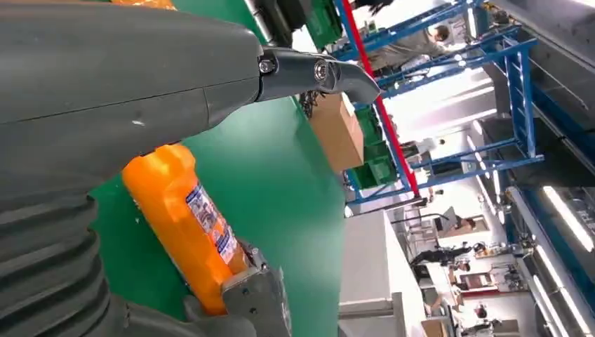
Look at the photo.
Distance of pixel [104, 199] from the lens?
32.4 cm
